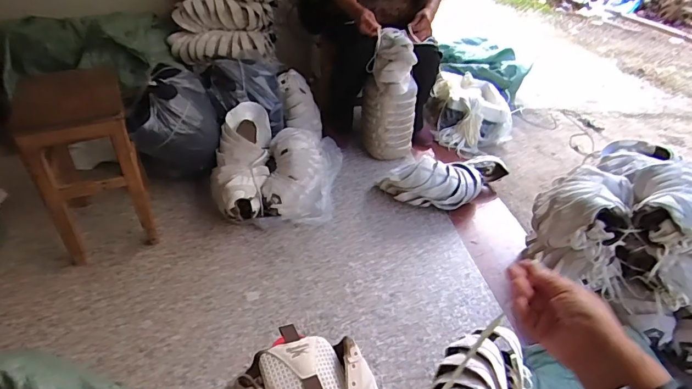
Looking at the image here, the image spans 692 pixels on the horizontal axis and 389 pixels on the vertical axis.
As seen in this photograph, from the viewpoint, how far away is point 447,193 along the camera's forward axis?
136.6 cm

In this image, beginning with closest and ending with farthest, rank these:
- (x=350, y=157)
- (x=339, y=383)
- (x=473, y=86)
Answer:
(x=339, y=383) → (x=350, y=157) → (x=473, y=86)

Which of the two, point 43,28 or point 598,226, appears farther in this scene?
point 43,28

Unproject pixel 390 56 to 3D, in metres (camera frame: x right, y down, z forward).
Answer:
(0.146, -0.453, 1.394)

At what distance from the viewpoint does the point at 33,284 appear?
108.2 cm

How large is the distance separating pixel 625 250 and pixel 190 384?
1089mm

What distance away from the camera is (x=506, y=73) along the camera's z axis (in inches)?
84.63

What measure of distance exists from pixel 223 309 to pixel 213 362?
0.471 ft

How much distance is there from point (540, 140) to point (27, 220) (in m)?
2.085

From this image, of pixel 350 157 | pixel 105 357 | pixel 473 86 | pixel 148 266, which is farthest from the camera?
pixel 473 86

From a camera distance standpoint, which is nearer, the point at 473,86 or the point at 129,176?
the point at 129,176

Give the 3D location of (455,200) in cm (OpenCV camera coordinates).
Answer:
(35.7, 1.9, 137.9)

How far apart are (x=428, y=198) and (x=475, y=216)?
178 mm

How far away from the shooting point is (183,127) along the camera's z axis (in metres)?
1.265

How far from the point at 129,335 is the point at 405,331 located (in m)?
0.644

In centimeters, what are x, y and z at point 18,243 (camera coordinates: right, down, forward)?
(-92.7, 13.8, 119.8)

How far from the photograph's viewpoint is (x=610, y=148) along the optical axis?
1597 mm

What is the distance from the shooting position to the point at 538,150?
6.489 feet

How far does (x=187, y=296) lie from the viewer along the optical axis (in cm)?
107.6

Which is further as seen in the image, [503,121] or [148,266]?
[503,121]

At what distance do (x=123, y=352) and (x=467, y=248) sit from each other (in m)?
0.942

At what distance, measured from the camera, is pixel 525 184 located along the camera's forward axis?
1.641m

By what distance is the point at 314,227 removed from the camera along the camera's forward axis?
4.290 ft
